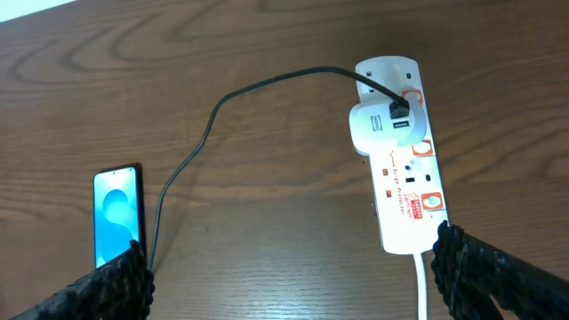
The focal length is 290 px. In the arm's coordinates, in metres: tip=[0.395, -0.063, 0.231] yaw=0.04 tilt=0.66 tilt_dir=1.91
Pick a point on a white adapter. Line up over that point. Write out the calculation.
White adapter: pixel (378, 124)
Where the gripper would land: (330, 230)
Error right in the image ≈ 0.052 m
Error up in the image ≈ 0.100 m
Image right, in the arm's axes = (cos(yaw), sin(yaw)) = (cos(0.04), sin(0.04)) = (0.999, 0.040)
Image up, in the arm's axes = (-sin(yaw), cos(yaw)) = (-0.040, 0.999)
Move = error right · image right + error up · image up = 0.052 · (0.999, 0.040) + 0.100 · (-0.040, 0.999) = (0.048, 0.102) m
New position = tip + move = (0.395, -0.063) + (0.048, 0.102) = (0.443, 0.039) m
Length of the move = √(0.048² + 0.102²) = 0.113 m
Already lined up (within 0.02 m)? 0.113 ≥ 0.02, so no
